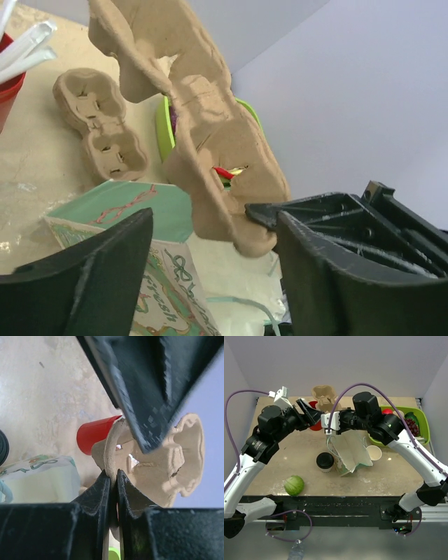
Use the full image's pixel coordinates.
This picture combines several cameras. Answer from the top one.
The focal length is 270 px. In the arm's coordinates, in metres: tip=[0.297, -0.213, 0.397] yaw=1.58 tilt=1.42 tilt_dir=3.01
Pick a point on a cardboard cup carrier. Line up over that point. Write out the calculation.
Cardboard cup carrier: pixel (211, 133)
Where the gripper would land: (33, 284)
Offset right in the picture ≈ 0.012 m
Offset up in the picture ≈ 0.071 m
Picture right, in the arm's axes = (cos(yaw), sin(yaw)) = (cos(1.58), sin(1.58)) = (-0.009, 1.000)
Picture up, in the arm's axes = (-sin(yaw), cos(yaw)) = (-1.000, -0.009)
Move = offset right × picture right + offset up × picture up = 0.012 × (-0.009, 1.000) + 0.071 × (-1.000, -0.009) = (-0.071, 0.011) m
Target = tip + move = (0.297, -0.213) + (-0.071, 0.011) = (0.226, -0.202) m
Distance to move = √((-0.071)² + 0.011²) = 0.072 m
Lined up already (within 0.02 m)? 0.072 ≥ 0.02, so no
